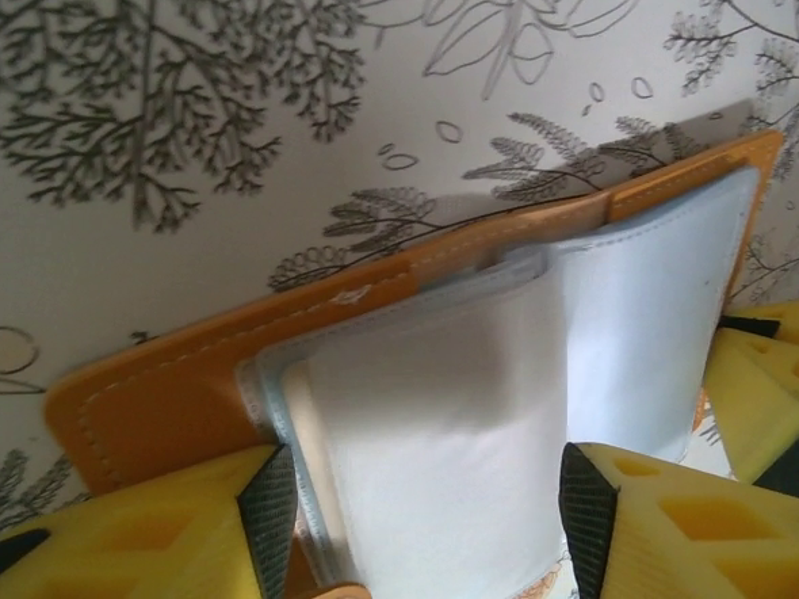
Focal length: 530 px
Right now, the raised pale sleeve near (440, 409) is 1.1 centimetres from the gripper tips.
